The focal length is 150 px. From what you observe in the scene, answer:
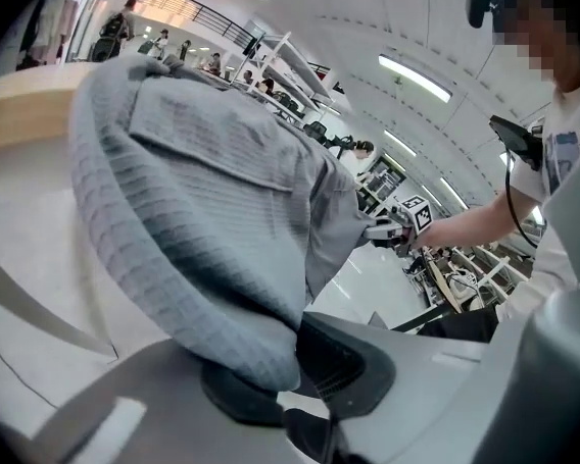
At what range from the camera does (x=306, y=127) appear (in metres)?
2.627

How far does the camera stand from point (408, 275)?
317.2 cm

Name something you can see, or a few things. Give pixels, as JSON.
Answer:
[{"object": "fabric", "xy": [208, 214]}]

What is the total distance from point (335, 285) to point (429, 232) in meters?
1.196

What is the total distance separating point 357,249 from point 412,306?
5.115ft

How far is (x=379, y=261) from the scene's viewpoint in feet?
8.416

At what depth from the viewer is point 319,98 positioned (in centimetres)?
308.0

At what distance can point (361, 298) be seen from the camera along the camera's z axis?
1516mm

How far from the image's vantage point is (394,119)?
3.389 metres

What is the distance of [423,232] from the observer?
0.337 meters

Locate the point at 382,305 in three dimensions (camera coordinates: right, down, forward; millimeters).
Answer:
(1178, 925, 1669)

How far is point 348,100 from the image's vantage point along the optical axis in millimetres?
4172

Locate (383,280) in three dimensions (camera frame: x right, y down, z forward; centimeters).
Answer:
(146.4, 75.6, 213.1)
